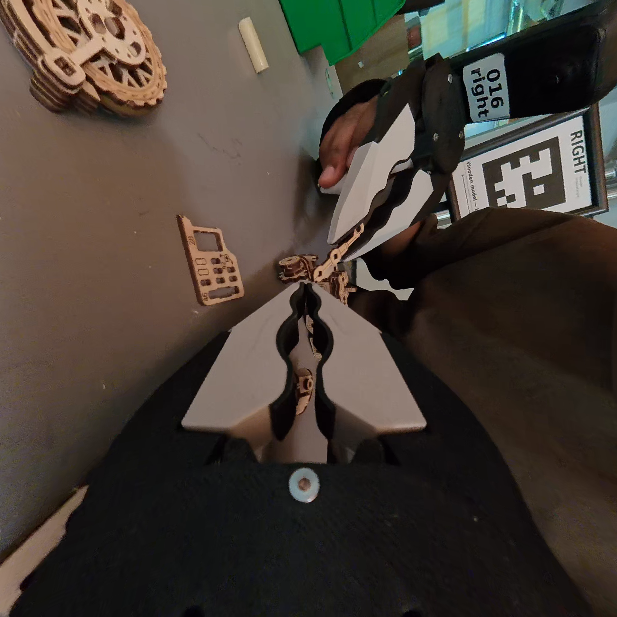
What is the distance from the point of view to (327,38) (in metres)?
0.25

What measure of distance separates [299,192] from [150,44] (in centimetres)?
14.5

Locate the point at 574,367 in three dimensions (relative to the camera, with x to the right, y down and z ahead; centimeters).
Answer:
(21.6, 4.8, 21.0)

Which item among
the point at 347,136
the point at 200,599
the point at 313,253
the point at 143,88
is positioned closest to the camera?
the point at 200,599

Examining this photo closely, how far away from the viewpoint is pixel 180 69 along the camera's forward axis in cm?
11.8

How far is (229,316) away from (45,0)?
0.10 meters

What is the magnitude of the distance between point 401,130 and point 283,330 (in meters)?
0.16

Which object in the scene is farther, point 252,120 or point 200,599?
point 252,120

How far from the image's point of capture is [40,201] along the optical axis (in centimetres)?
6.8

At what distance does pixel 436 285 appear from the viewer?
320 mm

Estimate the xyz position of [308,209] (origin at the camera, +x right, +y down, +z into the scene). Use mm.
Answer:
(0, -90, 235)

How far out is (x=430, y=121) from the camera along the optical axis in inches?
7.00

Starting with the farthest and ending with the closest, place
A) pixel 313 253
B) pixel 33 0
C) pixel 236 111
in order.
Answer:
1. pixel 313 253
2. pixel 236 111
3. pixel 33 0

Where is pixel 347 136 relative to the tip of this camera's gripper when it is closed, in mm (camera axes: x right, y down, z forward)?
(28, -111, 36)

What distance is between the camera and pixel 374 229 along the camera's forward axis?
168mm

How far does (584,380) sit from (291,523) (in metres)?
0.27

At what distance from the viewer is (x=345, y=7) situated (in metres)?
0.23

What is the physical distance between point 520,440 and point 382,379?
8.11 inches

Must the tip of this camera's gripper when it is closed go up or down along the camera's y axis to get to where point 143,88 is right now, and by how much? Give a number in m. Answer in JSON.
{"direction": "up", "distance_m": 0.056}

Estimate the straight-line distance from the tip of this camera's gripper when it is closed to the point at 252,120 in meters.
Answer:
0.12

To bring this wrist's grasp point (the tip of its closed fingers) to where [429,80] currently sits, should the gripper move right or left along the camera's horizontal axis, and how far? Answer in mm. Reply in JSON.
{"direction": "right", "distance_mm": 79}

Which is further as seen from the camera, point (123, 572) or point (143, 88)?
point (143, 88)

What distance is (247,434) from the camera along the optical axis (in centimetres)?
6.6

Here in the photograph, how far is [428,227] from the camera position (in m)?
0.38

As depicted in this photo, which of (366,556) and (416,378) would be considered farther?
(416,378)

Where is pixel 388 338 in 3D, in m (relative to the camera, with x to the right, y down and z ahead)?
(0.029, 0.011, 0.094)

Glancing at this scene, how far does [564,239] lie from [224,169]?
0.34 metres
